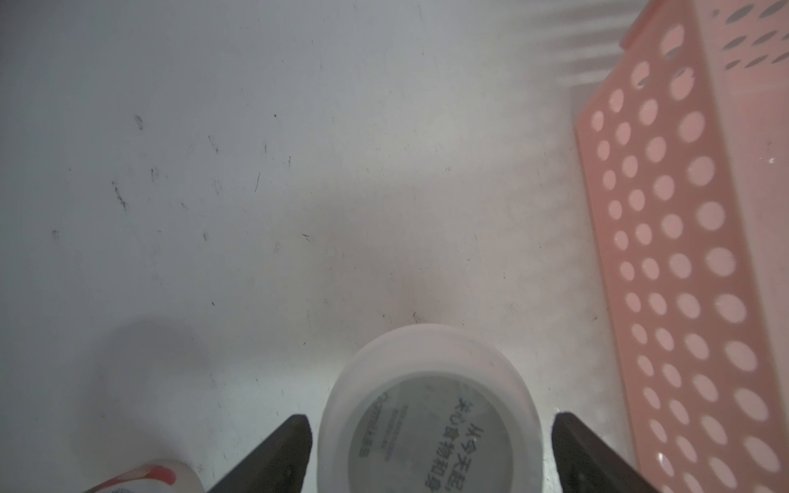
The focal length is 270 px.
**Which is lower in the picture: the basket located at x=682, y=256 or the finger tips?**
The finger tips.

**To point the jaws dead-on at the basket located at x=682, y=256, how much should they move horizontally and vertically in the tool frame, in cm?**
10.3cm to the right and 4.2cm up.

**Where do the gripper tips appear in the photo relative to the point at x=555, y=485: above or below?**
Above.

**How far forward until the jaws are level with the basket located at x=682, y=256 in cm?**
3.4cm.

